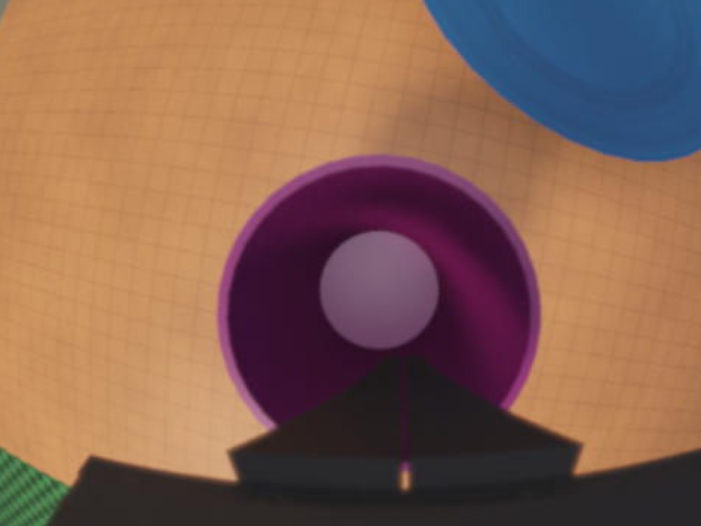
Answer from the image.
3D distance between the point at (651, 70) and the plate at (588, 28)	4.6cm
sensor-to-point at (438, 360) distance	15.5cm
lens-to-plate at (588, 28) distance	18.0cm
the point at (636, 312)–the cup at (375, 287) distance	14.6cm
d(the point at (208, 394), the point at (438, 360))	12.6cm
